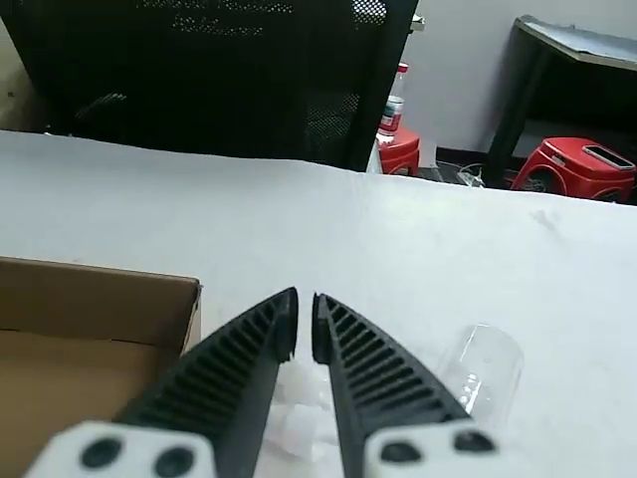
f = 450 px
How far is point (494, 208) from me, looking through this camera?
43.8 centimeters.
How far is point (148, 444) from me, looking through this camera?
7.1 centimeters.
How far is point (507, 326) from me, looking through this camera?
31.3 centimeters.
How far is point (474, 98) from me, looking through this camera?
181.8 centimeters.
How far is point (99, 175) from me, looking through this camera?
37.3 centimeters.
